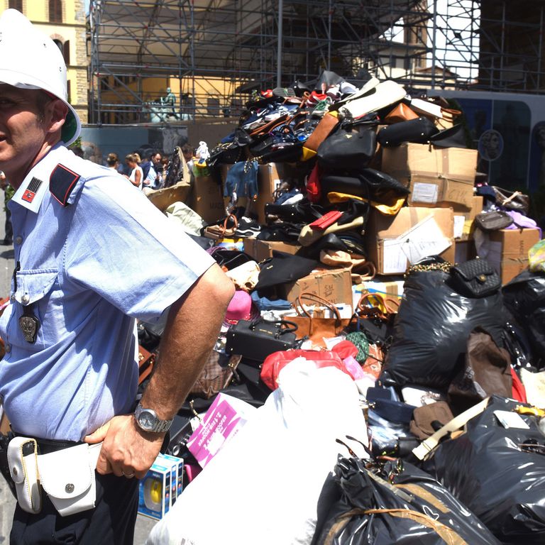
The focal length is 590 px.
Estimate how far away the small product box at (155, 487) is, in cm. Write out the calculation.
Opposite edges: (158, 456), (158, 520)
Actual span ~ 30.4 cm
Span in the image = 520 - 456 = 64 px
Distance from the camera = focal length * actual span / span in the image = 590 * 30.4 / 64 = 280.2 cm
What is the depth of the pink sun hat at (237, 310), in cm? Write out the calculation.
Opposite edges: (247, 292), (222, 330)
Actual span ~ 33.0 cm
Span in the image = sqrt((247 - 222)**2 + (330 - 292)**2) = 45 px
Distance from the camera = focal length * actual span / span in the image = 590 * 33.0 / 45 = 432.7 cm
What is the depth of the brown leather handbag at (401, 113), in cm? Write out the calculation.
Opposite edges: (384, 123), (419, 116)
Actual span ~ 33.4 cm
Span in the image = sqrt((419 - 384)**2 + (123 - 116)**2) = 36 px
Distance from the camera = focal length * actual span / span in the image = 590 * 33.4 / 36 = 547.4 cm
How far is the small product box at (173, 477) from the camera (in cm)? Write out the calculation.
Opposite edges: (165, 453), (171, 506)
Actual span ~ 25.5 cm
Span in the image = sqrt((171 - 165)**2 + (506 - 453)**2) = 53 px
Distance from the camera = focal length * actual span / span in the image = 590 * 25.5 / 53 = 283.9 cm
